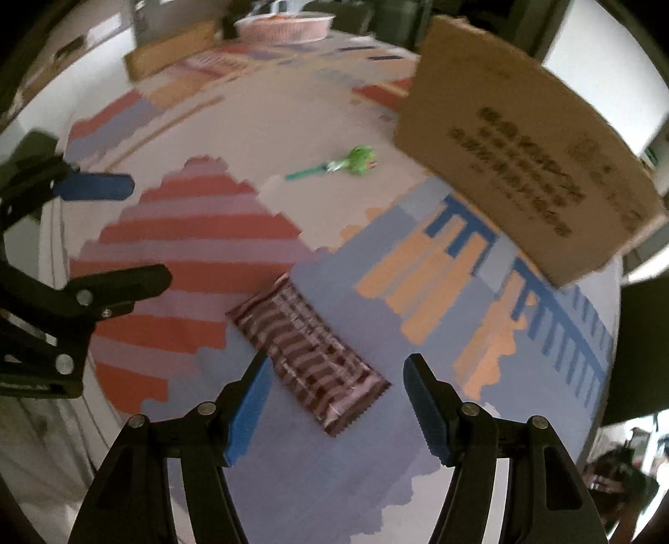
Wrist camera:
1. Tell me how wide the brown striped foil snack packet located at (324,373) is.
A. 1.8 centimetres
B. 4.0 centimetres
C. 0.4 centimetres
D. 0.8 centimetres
B
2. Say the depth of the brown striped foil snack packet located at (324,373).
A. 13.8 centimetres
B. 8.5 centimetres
A
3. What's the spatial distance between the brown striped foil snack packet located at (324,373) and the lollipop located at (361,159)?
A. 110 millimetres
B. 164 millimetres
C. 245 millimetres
B
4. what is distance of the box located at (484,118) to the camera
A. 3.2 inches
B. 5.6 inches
B
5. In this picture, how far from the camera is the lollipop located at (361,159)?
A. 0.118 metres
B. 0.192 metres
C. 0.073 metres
B
